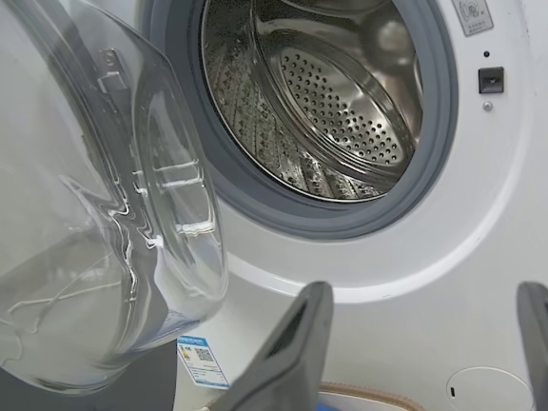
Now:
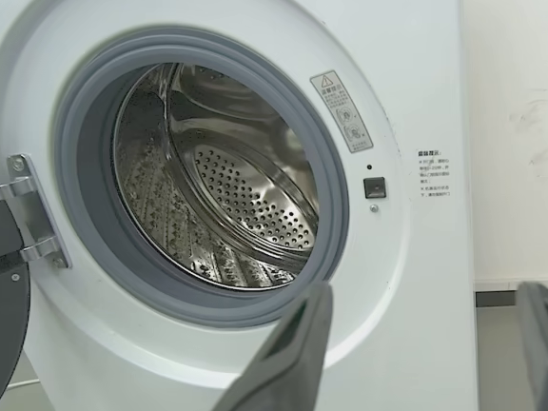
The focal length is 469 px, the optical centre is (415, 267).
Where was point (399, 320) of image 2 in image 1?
[506, 238]
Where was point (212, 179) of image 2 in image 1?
[298, 87]
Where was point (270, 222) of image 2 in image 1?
[357, 134]
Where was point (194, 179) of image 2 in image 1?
[280, 86]
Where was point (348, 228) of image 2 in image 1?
[455, 130]
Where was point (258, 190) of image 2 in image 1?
[345, 100]
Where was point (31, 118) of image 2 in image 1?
[119, 5]
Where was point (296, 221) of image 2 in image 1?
[384, 133]
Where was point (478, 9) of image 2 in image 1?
out of view
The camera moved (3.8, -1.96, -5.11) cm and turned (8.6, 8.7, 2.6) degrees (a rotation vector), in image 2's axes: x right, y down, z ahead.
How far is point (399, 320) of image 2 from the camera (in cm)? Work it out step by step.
In image 1: (506, 238)
Lens distortion: small
Without the rotation = (506, 238) rotated by (-8.6, -8.7, -2.6) degrees = (434, 306)
Disparity in x = 434 - 399 = 35 px
Pixels from centre = 434 - 415 = 19 px
Depth = (focal length * move right - pixels from centre * move ahead) / disparity = (469 * 3.8 - 19 * (-5.11)) / 35 = (1782.2 - (-97.09)) / 35 = 1879.29 / 35 = 53.7 cm
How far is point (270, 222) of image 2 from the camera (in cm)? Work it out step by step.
In image 1: (357, 134)
Lens distortion: small
Without the rotation = (357, 134) rotated by (-8.6, -8.7, -2.6) degrees = (281, 209)
Disparity in y = 209 - 222 = -13 px
Pixels from centre = 209 - 267 = -58 px
Depth = (focal length * move down - pixels from centre * move ahead) / disparity = (469 * (-1.96) - (-58) * (-5.11)) / (-13) = (-919.24 - 296.38) / (-13) = -1215.62 / (-13) = 93.5 cm
